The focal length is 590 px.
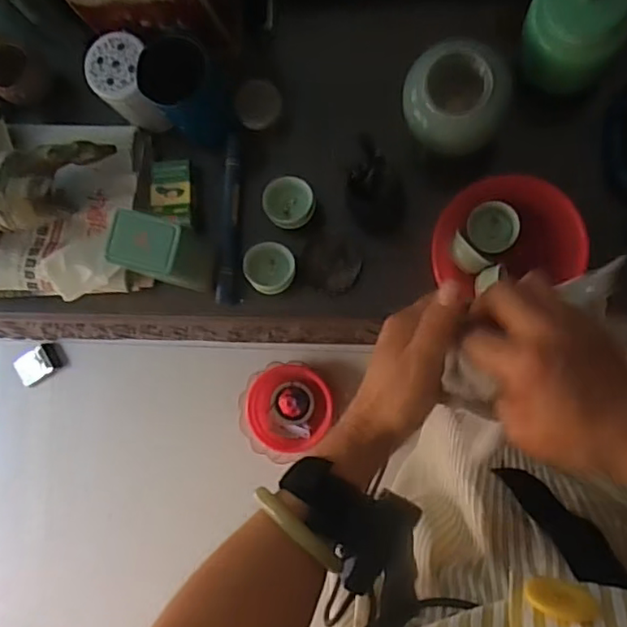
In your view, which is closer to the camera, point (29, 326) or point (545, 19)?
point (545, 19)

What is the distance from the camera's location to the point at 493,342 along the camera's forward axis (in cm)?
34.8

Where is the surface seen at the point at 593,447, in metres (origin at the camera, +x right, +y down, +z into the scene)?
(0.150, 0.072, 0.305)

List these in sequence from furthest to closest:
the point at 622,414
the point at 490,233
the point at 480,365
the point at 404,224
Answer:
the point at 404,224 → the point at 490,233 → the point at 480,365 → the point at 622,414

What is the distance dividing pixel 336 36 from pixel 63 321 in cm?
66.5

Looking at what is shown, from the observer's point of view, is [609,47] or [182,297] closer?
[609,47]

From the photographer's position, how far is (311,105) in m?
0.853

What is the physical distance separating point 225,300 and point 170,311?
12.8cm

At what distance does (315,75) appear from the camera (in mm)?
845

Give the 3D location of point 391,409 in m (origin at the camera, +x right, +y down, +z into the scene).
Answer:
(0.050, 0.062, 0.372)

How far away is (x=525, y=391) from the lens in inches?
12.64

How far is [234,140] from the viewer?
2.688ft

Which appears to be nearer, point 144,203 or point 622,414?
point 622,414

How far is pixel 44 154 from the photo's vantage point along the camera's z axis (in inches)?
29.40

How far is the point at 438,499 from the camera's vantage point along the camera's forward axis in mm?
612

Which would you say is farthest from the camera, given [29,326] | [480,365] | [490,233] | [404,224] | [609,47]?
[29,326]

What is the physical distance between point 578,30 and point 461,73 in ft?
0.448

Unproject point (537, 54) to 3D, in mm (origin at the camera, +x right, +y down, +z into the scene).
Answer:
(269, -309, 716)

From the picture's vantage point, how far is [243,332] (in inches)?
41.06

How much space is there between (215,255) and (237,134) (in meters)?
0.166

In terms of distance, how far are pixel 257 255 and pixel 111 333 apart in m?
0.485

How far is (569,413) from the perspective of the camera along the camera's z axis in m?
0.309

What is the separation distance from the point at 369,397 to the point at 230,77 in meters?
0.569
